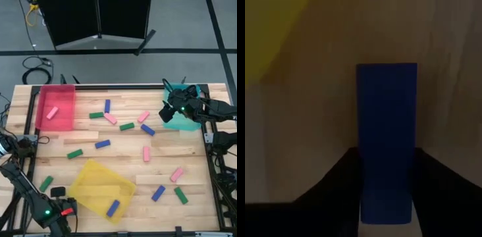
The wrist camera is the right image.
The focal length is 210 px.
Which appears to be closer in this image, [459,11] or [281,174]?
[459,11]

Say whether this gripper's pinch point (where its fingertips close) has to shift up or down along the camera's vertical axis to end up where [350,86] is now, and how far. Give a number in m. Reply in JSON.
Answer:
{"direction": "up", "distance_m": 0.036}

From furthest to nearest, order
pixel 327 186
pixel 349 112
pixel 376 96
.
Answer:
pixel 349 112
pixel 376 96
pixel 327 186

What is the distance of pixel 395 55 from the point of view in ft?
0.331

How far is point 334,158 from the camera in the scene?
0.384 ft

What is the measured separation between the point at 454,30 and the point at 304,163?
3.99 inches

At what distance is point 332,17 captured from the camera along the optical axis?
0.097 metres

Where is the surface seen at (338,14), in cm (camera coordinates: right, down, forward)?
(-1.2, -4.7, 9.7)

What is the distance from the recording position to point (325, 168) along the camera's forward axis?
119 millimetres

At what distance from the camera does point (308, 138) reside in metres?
0.114

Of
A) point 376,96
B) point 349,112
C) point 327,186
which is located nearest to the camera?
point 327,186

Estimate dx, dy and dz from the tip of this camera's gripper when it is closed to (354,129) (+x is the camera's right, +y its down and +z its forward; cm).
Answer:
(-1.6, -1.5, 0.3)

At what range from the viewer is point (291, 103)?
0.109 m

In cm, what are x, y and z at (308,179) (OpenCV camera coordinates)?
(-3.1, 3.5, 12.1)

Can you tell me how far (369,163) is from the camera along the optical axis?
9.3 cm

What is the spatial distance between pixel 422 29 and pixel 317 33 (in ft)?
0.159

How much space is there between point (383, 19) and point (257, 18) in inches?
2.30

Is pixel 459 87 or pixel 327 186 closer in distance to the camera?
pixel 327 186

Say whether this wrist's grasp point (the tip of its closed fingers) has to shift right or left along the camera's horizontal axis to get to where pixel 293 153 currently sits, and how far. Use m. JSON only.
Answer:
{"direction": "left", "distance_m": 0.050}

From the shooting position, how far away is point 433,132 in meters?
0.111

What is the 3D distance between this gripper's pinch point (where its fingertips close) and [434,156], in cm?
2.8

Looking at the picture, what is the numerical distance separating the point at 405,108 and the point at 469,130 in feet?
0.149

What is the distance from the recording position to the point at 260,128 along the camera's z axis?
0.114m

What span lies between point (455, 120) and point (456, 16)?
49 mm

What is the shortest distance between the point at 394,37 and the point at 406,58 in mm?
11

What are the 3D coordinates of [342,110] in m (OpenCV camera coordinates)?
(-0.011, -0.004, 0.110)

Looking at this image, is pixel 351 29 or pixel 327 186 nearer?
pixel 327 186
